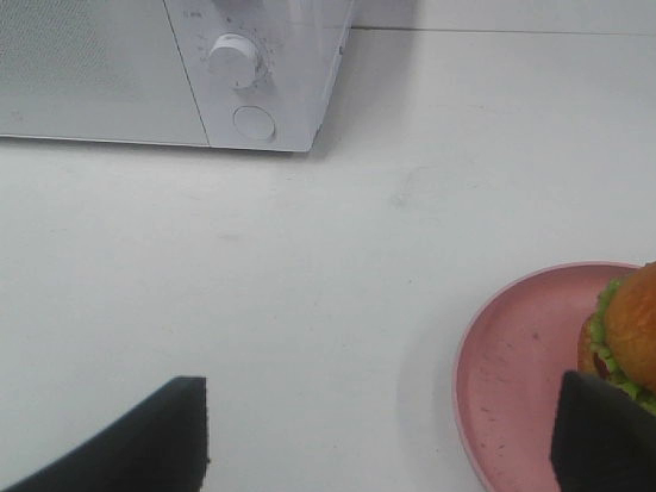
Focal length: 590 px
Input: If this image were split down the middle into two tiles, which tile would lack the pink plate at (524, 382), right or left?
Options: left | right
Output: left
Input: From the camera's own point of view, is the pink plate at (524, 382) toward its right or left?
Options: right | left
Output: right
